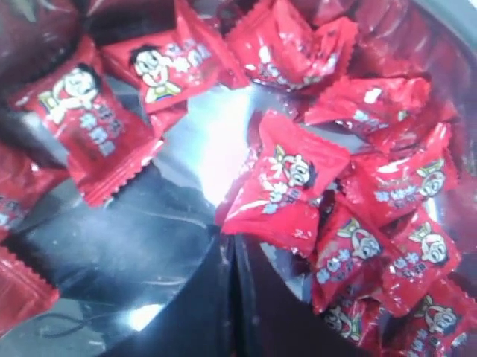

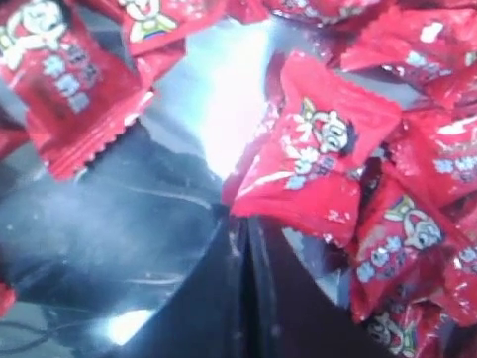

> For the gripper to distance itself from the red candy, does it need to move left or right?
Right.
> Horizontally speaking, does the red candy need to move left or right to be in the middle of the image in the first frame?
Right.
